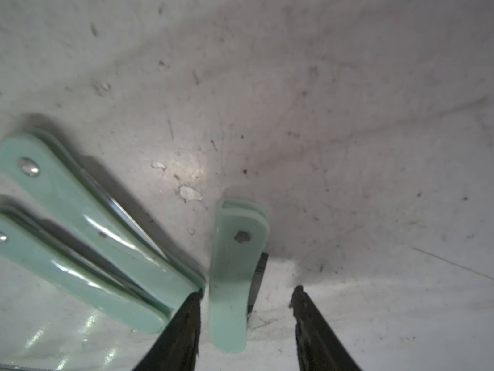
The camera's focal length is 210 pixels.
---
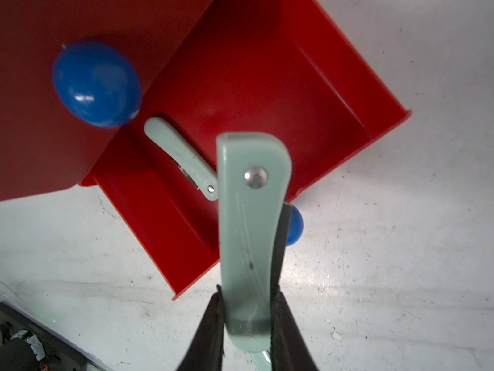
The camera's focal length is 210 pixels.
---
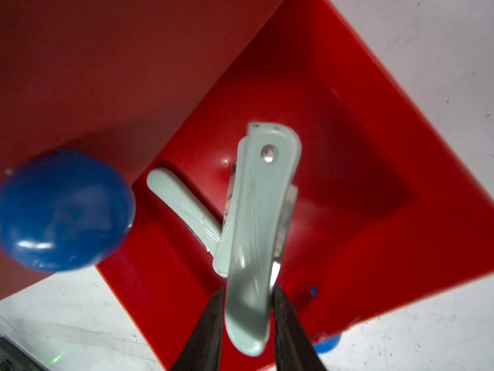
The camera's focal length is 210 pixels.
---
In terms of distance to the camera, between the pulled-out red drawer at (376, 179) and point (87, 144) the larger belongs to the pulled-out red drawer at (376, 179).
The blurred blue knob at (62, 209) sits 50 millimeters from the camera.
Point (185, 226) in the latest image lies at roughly 181 millimeters from the camera.
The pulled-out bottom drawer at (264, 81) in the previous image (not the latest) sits 172 millimeters from the camera.
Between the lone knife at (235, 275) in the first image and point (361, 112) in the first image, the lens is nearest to point (361, 112) in the first image.
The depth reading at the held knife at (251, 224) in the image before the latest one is 71 millimeters.
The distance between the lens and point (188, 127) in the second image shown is 197 millimeters.
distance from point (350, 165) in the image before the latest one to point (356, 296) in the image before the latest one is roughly 106 millimeters
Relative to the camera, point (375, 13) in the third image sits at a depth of 121 millimeters.
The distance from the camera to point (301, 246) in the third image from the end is 92 millimeters.
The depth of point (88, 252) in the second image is 271 millimeters.
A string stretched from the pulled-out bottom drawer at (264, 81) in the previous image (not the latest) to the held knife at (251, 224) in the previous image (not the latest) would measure 138 millimeters.
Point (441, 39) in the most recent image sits 113 millimeters from the camera.
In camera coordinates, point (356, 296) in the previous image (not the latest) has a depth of 178 millimeters.
